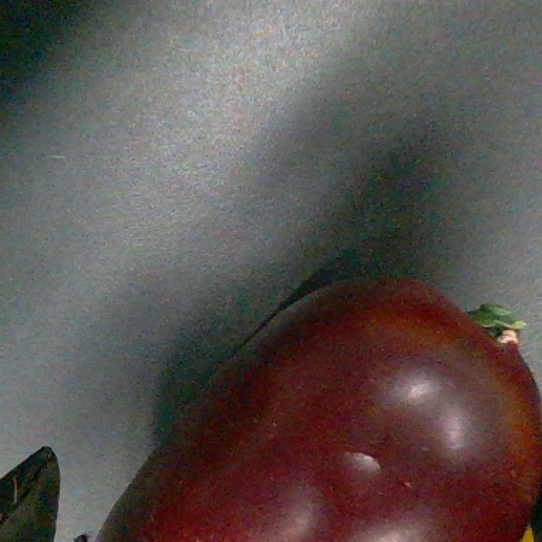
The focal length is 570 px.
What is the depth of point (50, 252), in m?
0.123
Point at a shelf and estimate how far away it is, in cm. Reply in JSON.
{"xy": [147, 211], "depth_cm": 11.8}
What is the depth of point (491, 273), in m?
0.117
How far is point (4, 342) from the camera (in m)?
0.132
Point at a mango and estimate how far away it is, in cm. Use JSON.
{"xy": [330, 511], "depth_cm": 8.2}
